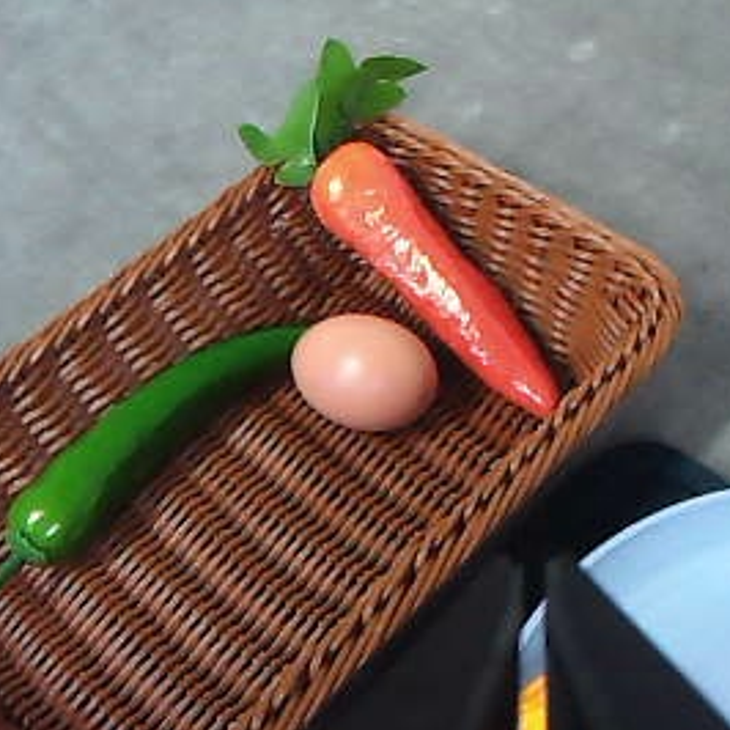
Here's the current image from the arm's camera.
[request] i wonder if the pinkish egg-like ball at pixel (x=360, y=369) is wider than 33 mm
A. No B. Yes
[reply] B
